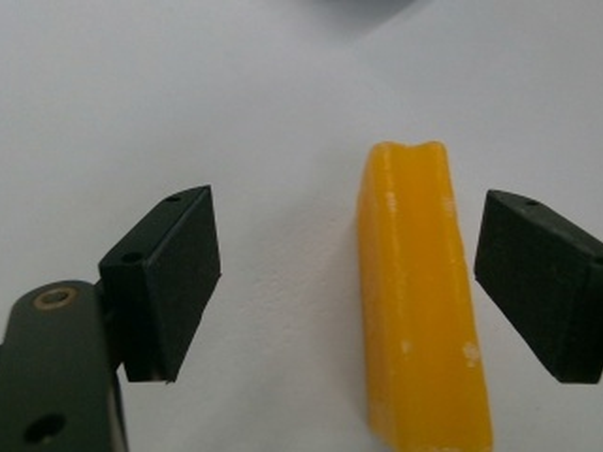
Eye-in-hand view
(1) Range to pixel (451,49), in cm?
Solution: 26.1 cm
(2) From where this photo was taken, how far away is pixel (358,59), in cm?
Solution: 25.8 cm
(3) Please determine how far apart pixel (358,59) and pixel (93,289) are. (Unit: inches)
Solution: 9.0 in
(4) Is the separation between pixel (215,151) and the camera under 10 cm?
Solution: no
